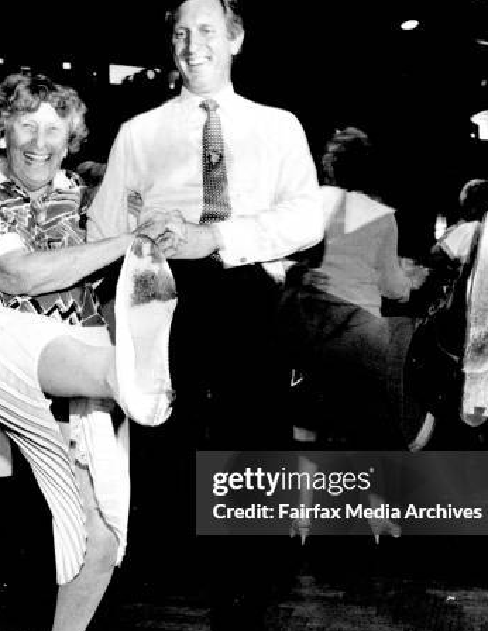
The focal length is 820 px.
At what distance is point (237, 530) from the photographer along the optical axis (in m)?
2.28

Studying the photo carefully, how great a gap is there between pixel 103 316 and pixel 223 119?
644 millimetres

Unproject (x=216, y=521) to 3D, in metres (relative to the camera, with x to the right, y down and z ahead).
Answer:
(-0.08, 0.58, 2.29)

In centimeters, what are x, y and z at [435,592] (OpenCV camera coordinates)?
(61, 88, 259)

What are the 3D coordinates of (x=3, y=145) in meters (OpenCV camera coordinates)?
(-0.66, -0.47, 2.26)

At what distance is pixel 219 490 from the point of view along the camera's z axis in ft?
7.54

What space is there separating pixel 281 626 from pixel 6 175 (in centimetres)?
153

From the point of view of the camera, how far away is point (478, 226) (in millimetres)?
2408

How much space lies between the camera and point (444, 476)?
2.41 m

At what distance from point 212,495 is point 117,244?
2.46ft

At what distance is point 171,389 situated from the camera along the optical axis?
225 centimetres

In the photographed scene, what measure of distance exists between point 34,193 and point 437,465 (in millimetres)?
1388

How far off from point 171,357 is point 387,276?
670mm

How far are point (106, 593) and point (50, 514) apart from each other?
0.30 metres

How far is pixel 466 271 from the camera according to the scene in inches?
94.9

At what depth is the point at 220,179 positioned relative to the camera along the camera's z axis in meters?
2.28

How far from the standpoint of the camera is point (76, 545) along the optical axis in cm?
216

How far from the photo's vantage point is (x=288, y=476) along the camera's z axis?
2307mm
